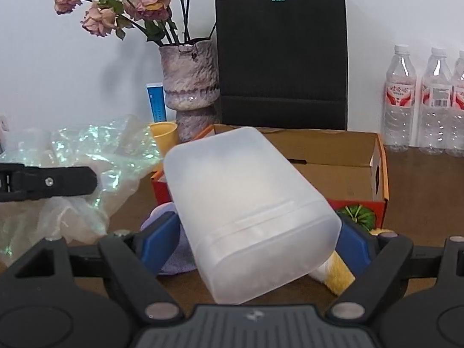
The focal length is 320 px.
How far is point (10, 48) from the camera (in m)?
1.051
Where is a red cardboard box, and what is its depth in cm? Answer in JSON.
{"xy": [345, 165], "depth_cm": 59.5}
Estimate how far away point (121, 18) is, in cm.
59.3
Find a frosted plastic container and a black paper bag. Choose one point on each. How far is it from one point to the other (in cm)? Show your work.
Frosted plastic container: pixel (257, 225), depth: about 11.4 cm
Black paper bag: pixel (283, 53), depth: about 57.3 cm
Gap in the image plane: about 20.3 cm
Depth gap = 57.3 - 11.4 = 45.9 cm
Straight-line distance = sqrt(gap in the image plane^2 + depth gap^2) = sqrt(20.3^2 + 45.9^2) = 50.2 cm
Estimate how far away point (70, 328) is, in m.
0.045
